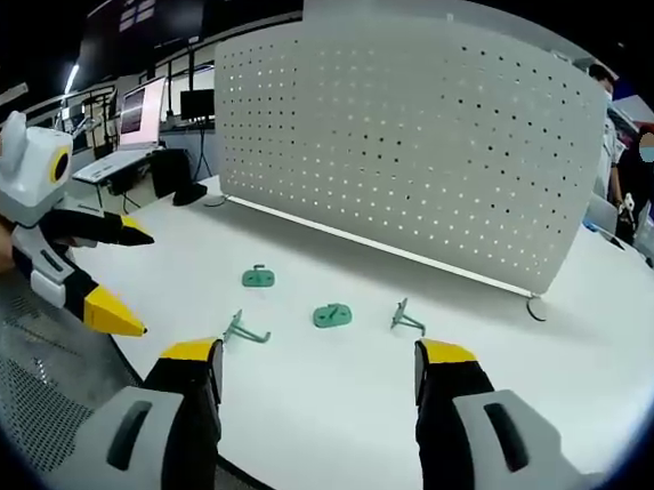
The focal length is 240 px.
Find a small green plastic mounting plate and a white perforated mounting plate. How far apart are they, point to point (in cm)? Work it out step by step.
Small green plastic mounting plate: at (334, 314), depth ~ 26.6 cm
White perforated mounting plate: at (430, 137), depth ~ 28.3 cm
Offset across the image ~ 25.9 cm
Depth offset = 28.3 - 26.6 = 1.7 cm
Total distance = sqrt(offset across the image**2 + depth offset**2) = sqrt(25.9**2 + 1.7**2) = 26.0 cm
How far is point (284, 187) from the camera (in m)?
0.451
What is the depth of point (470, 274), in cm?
33.5
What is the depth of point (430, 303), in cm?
29.0
